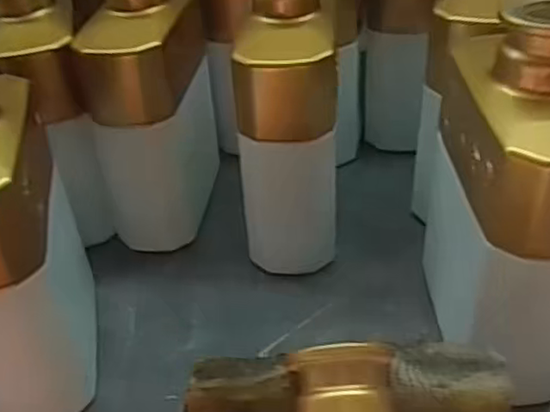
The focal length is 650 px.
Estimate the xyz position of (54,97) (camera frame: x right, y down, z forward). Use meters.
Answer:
(-0.121, -0.059, 0.357)

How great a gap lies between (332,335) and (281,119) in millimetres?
117

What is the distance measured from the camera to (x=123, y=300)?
369mm

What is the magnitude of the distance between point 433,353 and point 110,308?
197mm

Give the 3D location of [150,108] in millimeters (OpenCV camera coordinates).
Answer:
(-68, -52, 354)

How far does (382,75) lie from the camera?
0.470 meters

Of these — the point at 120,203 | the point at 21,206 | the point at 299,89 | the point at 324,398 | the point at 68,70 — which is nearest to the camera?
the point at 324,398

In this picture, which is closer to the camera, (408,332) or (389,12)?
(408,332)

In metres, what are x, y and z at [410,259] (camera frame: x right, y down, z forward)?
(0.081, 0.032, 0.393)

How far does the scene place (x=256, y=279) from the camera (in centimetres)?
38.2

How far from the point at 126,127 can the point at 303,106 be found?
0.342ft

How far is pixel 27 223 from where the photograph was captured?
26.4cm

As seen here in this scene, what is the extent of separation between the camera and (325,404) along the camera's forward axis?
215 mm

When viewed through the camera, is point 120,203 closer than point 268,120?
No

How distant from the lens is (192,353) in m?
0.342

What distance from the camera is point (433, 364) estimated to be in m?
0.231

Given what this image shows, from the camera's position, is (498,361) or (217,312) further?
(217,312)

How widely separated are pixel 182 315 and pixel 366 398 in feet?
0.540

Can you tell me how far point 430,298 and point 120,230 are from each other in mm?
195

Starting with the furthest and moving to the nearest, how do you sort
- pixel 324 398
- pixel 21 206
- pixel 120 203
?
pixel 120 203, pixel 21 206, pixel 324 398

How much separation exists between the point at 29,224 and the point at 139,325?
0.366 ft

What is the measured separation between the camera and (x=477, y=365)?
8.99 inches

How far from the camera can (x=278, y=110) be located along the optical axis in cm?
32.6
